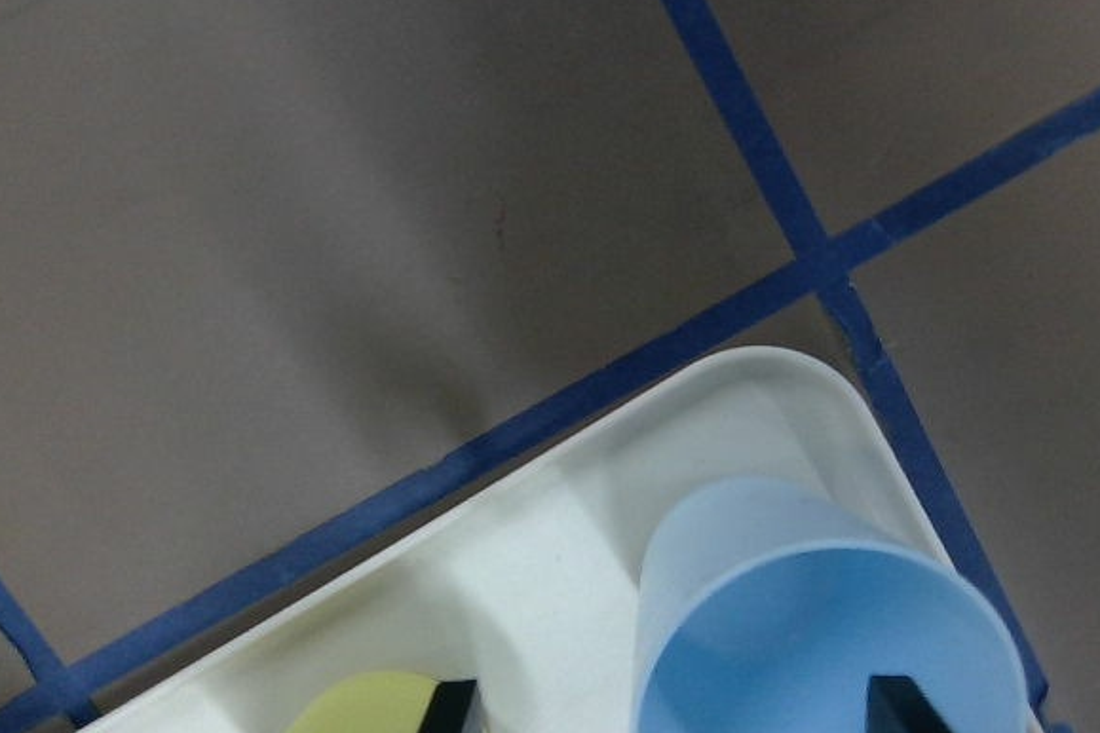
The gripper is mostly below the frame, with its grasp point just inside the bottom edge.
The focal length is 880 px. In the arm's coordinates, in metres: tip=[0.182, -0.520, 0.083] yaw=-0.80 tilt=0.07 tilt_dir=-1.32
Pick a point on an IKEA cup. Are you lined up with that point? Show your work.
IKEA cup: at (777, 599)
Going straight down, the gripper lands at: (632, 567)
Gap right in the image ≈ 0.040 m
Gap up in the image ≈ -0.011 m
Image right, in the arm's axes = (cos(yaw), sin(yaw)) = (cos(-0.80), sin(-0.80)) = (0.697, -0.717)
Image up, in the arm's axes = (-sin(yaw), cos(yaw)) = (0.717, 0.697)
Move = gap right × image right + gap up × image up = 0.040 × (0.697, -0.717) + (-0.011) × (0.717, 0.697) = (0.020, -0.036) m
Goal = tip + move = (0.182, -0.520) + (0.020, -0.036) = (0.202, -0.556) m
Distance to move = √(0.020² + (-0.036)²) = 0.041 m
Lined up (within 0.02 m)? 0.041 ≥ 0.02, so no
